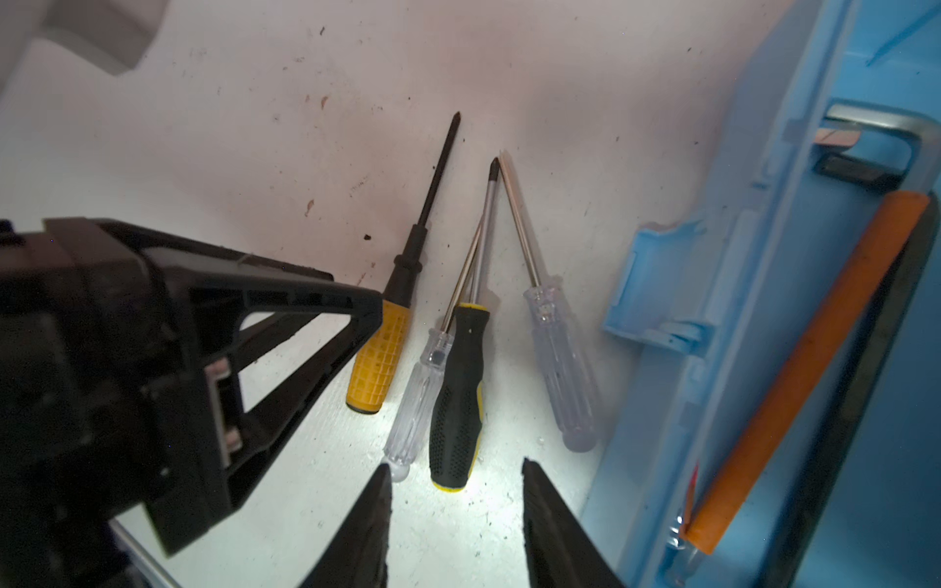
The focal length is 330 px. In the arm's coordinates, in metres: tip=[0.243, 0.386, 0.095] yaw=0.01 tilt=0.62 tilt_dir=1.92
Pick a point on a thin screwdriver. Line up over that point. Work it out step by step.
Thin screwdriver: at (458, 405)
Going straight down, the gripper lands at: (479, 422)
Offset right in the image ≈ -0.009 m
Offset up in the image ≈ 0.007 m
Image right, in the arm's axes = (cos(yaw), sin(yaw)) = (cos(0.01), sin(0.01)) = (1.000, 0.010)
Image up, in the arm's axes = (-sin(yaw), cos(yaw)) = (-0.010, 1.000)
Move = offset right × image right + offset up × image up = -0.009 × (1.000, 0.010) + 0.007 × (-0.010, 1.000) = (-0.009, 0.007) m
Goal = tip + move = (0.243, 0.386) + (-0.009, 0.007) = (0.234, 0.393) m
Distance to move = √((-0.009)² + 0.007²) = 0.011 m
Lined up before moving (within 0.02 m)? 0.011 < 0.02, so yes
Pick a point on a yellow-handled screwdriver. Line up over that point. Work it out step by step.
Yellow-handled screwdriver: at (377, 358)
Going straight down, the gripper lands at: (479, 422)
Offset right in the image ≈ -0.051 m
Offset up in the image ≈ 0.028 m
Image right, in the arm's axes = (cos(yaw), sin(yaw)) = (cos(0.01), sin(0.01)) = (1.000, 0.010)
Image up, in the arm's axes = (-sin(yaw), cos(yaw)) = (-0.010, 1.000)
Move = offset right × image right + offset up × image up = -0.051 × (1.000, 0.010) + 0.028 × (-0.010, 1.000) = (-0.051, 0.027) m
Goal = tip + move = (0.243, 0.386) + (-0.051, 0.027) = (0.192, 0.413) m
Distance to move = √((-0.051)² + 0.027²) = 0.058 m
Lined up before moving (within 0.02 m)? 0.058 ≥ 0.02, so no
